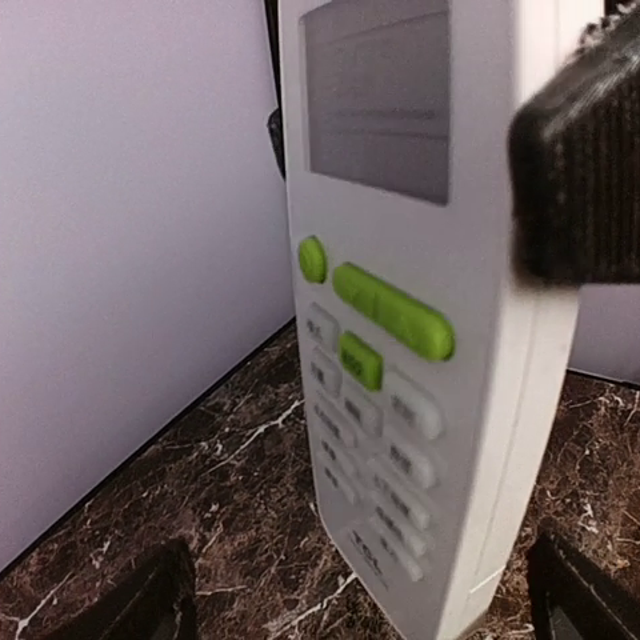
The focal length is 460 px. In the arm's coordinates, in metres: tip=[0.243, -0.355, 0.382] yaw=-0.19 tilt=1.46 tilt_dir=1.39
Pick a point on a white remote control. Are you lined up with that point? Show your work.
White remote control: at (436, 354)
Going straight down, the gripper lands at: (363, 564)
Gap right in the image ~ 0.014 m
Gap up in the image ~ -0.010 m (measured in the arm's xy plane; from this camera angle, the point appears above the landing spot)
Image right, in the arm's axes = (cos(yaw), sin(yaw)) = (cos(-0.19), sin(-0.19)) = (0.982, -0.189)
Image up, in the arm's axes = (-sin(yaw), cos(yaw)) = (0.189, 0.982)
Move = gap right * image right + gap up * image up = 0.014 * (0.982, -0.189) + (-0.010) * (0.189, 0.982) = (0.012, -0.012) m
New position = tip + move = (0.243, -0.355) + (0.012, -0.012) = (0.255, -0.367) m
Distance to move = sqrt(0.012**2 + (-0.012)**2) = 0.017 m
Lined up (within 0.02 m)? 0.017 < 0.02, so yes
